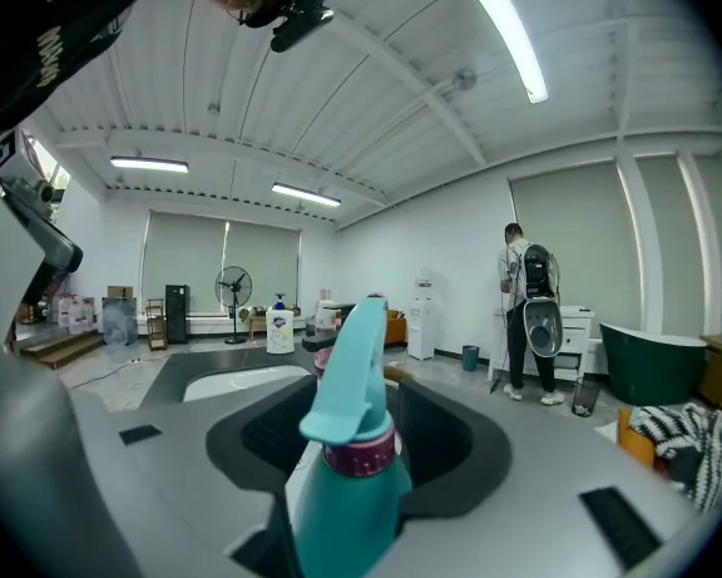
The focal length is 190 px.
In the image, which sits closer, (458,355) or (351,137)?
(351,137)

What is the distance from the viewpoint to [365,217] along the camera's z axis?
162.40 inches

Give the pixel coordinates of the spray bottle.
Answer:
[350,497]

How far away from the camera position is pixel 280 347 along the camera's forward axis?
597mm

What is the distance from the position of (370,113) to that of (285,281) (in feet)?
12.06

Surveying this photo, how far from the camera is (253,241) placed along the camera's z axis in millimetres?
3810

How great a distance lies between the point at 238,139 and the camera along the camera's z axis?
1.74 m

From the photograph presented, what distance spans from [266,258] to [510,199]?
4.60m

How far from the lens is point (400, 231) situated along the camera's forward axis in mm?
3370

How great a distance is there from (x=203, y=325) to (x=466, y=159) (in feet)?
17.41

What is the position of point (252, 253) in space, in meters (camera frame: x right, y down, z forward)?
(-2.397, -0.774, 3.800)

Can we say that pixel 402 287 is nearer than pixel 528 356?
No

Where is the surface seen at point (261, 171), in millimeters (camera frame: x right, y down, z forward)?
(-1580, -1870, 2498)

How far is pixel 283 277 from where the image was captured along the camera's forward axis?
422.3 centimetres

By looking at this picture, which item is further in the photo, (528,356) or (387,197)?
(387,197)

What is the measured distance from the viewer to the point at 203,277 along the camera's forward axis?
318.5cm

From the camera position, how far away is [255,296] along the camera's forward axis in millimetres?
3829

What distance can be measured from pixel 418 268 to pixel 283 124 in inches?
109.94
